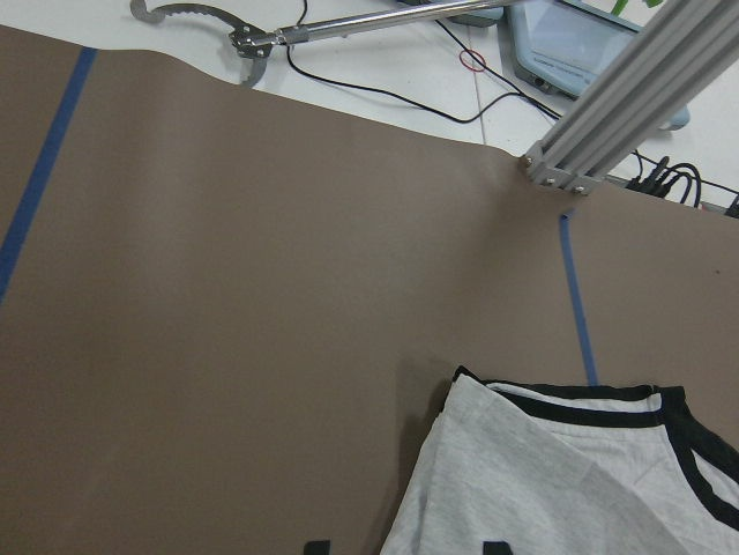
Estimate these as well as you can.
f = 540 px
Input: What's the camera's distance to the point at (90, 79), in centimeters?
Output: roughly 37.8 cm
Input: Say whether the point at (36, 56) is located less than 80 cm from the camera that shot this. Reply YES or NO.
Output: YES
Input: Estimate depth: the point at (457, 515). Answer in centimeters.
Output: roughly 32.0 cm
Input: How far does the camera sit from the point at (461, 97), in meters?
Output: roughly 0.692 m
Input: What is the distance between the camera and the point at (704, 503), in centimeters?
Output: roughly 38.6 cm
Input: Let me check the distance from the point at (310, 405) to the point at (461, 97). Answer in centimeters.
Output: roughly 50.7 cm
